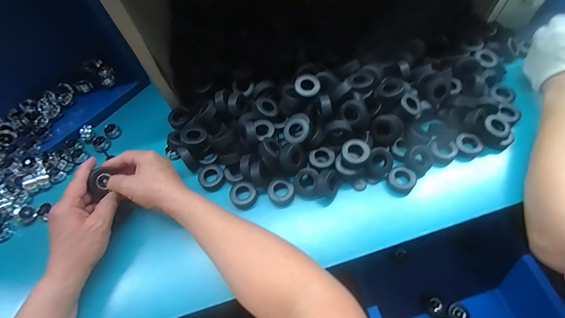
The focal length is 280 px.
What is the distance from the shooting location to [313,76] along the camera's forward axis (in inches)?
16.34

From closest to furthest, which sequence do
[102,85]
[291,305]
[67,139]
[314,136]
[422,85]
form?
[291,305] → [314,136] → [422,85] → [67,139] → [102,85]

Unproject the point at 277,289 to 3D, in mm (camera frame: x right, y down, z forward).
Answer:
(-5, 128, 275)

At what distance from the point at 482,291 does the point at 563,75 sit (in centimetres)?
40.9

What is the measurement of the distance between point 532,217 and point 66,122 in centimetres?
73.5

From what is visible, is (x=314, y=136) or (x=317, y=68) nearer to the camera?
(x=314, y=136)

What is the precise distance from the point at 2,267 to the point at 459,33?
2.981ft

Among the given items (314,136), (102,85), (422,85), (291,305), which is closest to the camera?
(291,305)

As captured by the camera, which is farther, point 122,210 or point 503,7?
point 503,7

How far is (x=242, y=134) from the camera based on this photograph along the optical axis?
398mm

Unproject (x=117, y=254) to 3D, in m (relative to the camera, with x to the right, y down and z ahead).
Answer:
(-0.233, 0.134, 0.394)

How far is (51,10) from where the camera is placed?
382 millimetres

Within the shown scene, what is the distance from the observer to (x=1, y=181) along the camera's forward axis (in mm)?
444

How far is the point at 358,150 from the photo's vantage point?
0.385m

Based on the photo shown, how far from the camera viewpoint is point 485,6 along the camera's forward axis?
0.494m

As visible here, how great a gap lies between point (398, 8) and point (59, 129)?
25.01 inches

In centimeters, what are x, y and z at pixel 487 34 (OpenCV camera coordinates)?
(35.6, -21.5, 48.5)

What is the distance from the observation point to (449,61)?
1.518ft

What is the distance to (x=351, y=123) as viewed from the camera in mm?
389

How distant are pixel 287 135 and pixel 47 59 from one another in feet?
1.393

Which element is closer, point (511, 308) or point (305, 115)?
point (305, 115)

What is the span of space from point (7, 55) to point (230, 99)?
13.77 inches

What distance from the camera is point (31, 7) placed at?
36.5 centimetres
